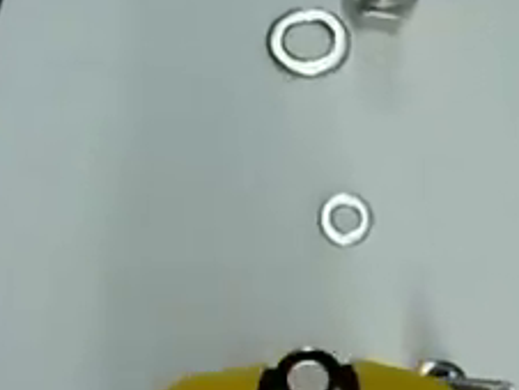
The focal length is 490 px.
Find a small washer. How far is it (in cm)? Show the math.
Position in the image: (334, 58)
Edge pixels: (269, 42), (347, 42)
Apparent size = 347 − 269 = 78 px
Real size ≈ 3.4 cm
Distance = focal length × real size ÷ apparent size = 490 × 3.4 ÷ 78 = 21.4 cm
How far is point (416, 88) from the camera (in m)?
0.203
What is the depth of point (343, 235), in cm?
17.8
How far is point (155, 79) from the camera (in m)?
0.205
